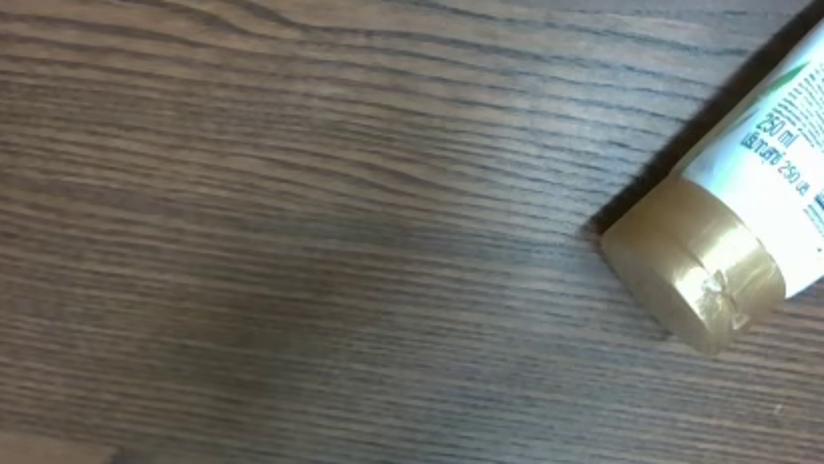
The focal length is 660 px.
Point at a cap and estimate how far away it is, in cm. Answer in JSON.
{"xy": [690, 258], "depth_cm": 17.2}
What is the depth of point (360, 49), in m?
0.21
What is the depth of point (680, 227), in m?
0.18
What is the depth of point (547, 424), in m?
0.23
